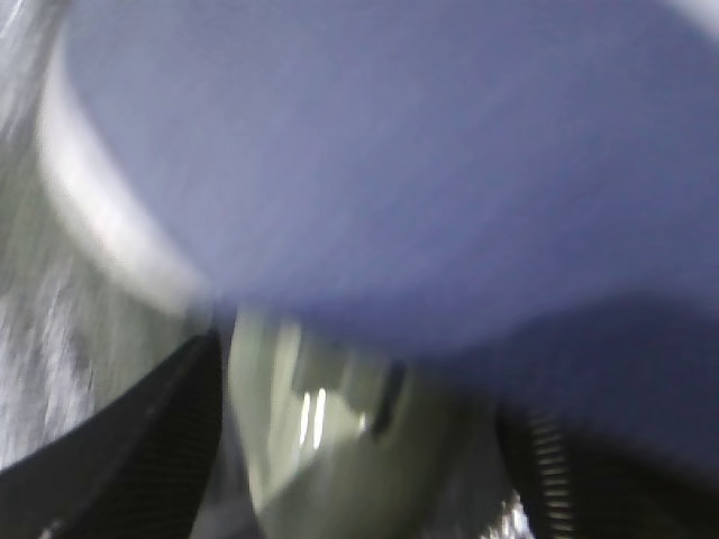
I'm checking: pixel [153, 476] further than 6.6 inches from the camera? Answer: Nope.
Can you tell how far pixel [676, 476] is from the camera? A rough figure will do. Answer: Approx. 3 inches.
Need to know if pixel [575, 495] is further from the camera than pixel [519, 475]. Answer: Nope.
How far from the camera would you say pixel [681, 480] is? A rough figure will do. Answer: Approx. 3 inches.
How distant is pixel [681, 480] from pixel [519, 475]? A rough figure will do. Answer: Approx. 1 inch.
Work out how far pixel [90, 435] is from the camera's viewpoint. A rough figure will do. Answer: Approx. 3 inches.
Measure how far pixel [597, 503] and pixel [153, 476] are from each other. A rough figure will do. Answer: Approx. 2 inches.
